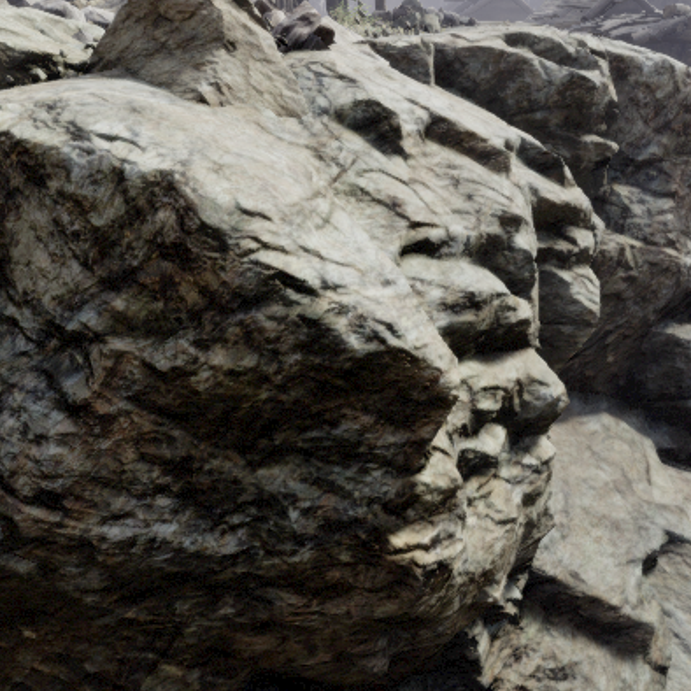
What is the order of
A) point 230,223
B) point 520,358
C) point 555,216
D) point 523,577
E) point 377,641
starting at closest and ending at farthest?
point 230,223 < point 377,641 < point 520,358 < point 523,577 < point 555,216

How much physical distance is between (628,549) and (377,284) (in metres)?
4.70

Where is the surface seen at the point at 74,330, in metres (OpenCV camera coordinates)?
(-1.29, -0.07, 2.59)

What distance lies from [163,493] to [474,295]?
226cm

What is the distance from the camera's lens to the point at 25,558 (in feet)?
8.37

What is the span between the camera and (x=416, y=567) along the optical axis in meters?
2.93

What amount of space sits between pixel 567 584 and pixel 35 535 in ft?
14.8

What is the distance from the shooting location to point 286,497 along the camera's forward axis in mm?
2774

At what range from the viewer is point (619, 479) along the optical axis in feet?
21.8

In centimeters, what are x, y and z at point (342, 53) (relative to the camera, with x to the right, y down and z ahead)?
(-4, -247, 488)

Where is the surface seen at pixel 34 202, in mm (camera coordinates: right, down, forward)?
(-1465, -665, 2579)

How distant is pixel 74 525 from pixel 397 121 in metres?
3.27

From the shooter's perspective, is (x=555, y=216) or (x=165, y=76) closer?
(x=165, y=76)

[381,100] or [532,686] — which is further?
[532,686]

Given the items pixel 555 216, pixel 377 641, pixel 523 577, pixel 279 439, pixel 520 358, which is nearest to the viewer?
pixel 279 439

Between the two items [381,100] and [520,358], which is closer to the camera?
[381,100]

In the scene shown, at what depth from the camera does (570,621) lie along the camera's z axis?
5.18 m

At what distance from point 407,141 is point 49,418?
308 centimetres

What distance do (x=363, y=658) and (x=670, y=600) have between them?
13.3 ft

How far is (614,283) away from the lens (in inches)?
280

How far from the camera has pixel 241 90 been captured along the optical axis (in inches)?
138

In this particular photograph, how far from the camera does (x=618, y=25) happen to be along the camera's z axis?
73.4ft

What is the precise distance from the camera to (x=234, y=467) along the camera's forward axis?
2.67 meters
